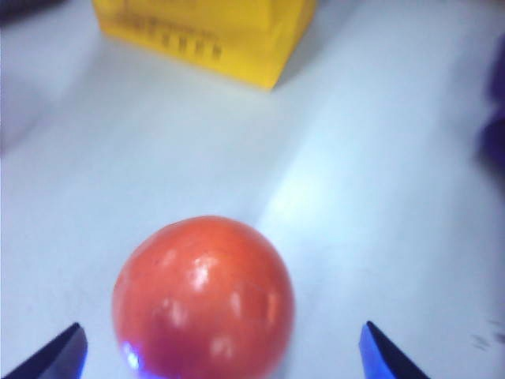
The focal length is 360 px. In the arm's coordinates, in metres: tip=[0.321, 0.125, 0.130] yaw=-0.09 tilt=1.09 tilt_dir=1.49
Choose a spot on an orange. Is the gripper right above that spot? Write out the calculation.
Orange: pixel (203, 300)
Going straight down, the gripper lands at: (235, 350)
Gap right in the image ≈ -0.012 m
Gap up in the image ≈ 0.016 m
Image right, in the arm's axes = (cos(yaw), sin(yaw)) = (cos(-0.09), sin(-0.09)) = (0.996, -0.090)
Image up, in the arm's axes = (-sin(yaw), cos(yaw)) = (0.090, 0.996)
Move = gap right × image right + gap up × image up = -0.012 × (0.996, -0.090) + 0.016 × (0.090, 0.996) = (-0.011, 0.017) m
Target = tip + move = (0.321, 0.125) + (-0.011, 0.017) = (0.310, 0.142) m
Distance to move = √((-0.011)² + 0.017²) = 0.02025 m
Lined up (within 0.02 m)? 0.02025 ≥ 0.02, so no
